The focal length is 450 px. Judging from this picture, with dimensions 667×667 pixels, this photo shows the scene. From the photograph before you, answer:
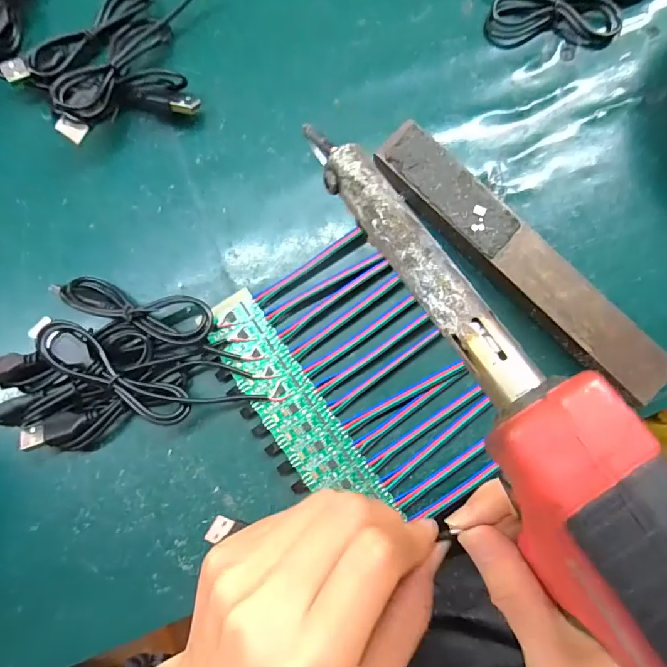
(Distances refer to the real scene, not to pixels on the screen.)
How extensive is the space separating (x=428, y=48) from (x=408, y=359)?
0.596 ft

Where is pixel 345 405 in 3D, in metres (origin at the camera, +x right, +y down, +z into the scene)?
(0.007, 0.040, 0.240)

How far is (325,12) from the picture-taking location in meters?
0.281

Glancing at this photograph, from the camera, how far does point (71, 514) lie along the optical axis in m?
0.241

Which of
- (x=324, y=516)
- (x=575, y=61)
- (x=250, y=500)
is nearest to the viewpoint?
(x=324, y=516)

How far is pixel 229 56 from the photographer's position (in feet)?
0.915

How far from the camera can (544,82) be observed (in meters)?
0.263

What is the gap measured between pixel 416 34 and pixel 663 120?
15.1 cm

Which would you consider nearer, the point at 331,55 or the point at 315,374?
the point at 315,374

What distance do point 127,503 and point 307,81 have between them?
25.6cm

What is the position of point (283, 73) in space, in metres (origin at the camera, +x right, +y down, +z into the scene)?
(-0.028, -0.150, 0.275)

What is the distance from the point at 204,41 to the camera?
281 millimetres

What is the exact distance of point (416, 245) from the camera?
11.8cm

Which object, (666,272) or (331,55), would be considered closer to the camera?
(666,272)

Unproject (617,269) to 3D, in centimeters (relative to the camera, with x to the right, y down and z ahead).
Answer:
(15.8, -3.5, 24.2)

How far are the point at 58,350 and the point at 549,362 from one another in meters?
0.254

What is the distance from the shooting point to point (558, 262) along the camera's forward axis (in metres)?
0.226

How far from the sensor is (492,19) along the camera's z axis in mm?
270

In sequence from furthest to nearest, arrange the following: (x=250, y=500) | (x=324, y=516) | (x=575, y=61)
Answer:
(x=575, y=61), (x=250, y=500), (x=324, y=516)

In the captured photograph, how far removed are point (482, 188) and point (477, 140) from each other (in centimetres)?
3.9

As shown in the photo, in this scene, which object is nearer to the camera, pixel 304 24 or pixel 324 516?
pixel 324 516

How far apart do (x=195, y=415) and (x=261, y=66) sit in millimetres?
204

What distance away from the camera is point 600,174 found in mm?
254
